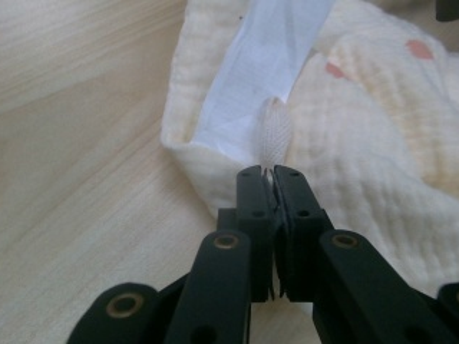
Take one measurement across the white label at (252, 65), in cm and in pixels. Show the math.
Physical size ≈ 3.1 cm
Edge pixels: (227, 53), (291, 84)
Size in the image = √((291 - 227)² + (84 - 53)²) = 71 px
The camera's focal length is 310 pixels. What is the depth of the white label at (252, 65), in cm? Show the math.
Distance from the camera = focal length × physical size / size in the image = 310 × 3.1 / 71 = 13.5 cm
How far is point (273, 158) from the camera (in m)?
0.111
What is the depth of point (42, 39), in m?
0.139
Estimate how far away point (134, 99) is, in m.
0.136
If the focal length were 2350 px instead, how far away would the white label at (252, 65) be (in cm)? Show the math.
Distance from the camera = focal length × physical size / size in the image = 2350 × 3.1 / 71 = 102.6 cm
